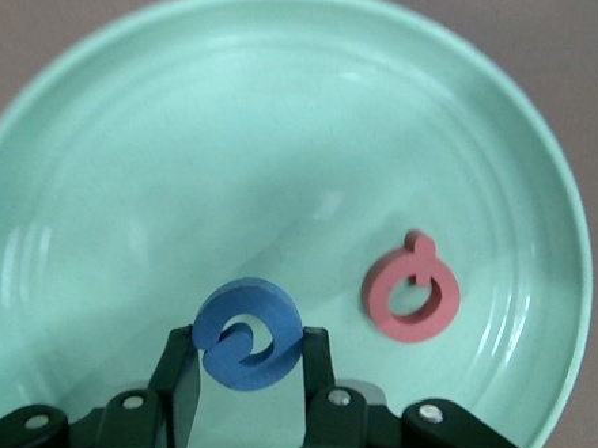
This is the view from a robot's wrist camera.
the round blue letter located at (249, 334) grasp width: 0.029 m.
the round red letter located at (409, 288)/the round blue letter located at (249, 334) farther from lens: The round red letter.
